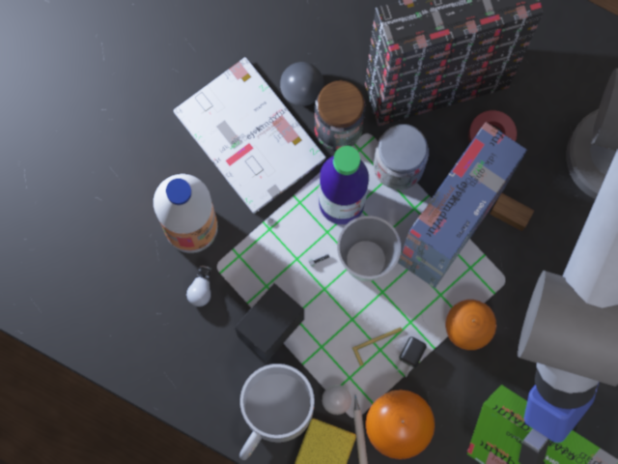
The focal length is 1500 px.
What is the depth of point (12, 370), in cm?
275.7
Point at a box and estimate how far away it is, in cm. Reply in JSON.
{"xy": [444, 52], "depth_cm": 173.6}
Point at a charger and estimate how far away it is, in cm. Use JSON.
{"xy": [412, 353], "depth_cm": 189.4}
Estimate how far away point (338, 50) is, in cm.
199.6
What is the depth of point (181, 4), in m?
2.008
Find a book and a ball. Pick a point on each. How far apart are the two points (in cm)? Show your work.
Book: pixel (249, 135), depth ≈ 196.0 cm
Ball: pixel (336, 399), depth ≈ 186.7 cm
Gap across the image ≈ 35.1 cm
Depth gap = 196.0 - 186.7 = 9.3 cm
Straight-line distance = sqrt(gap across the image^2 + depth gap^2) = sqrt(35.1^2 + 9.3^2) = 36.3 cm
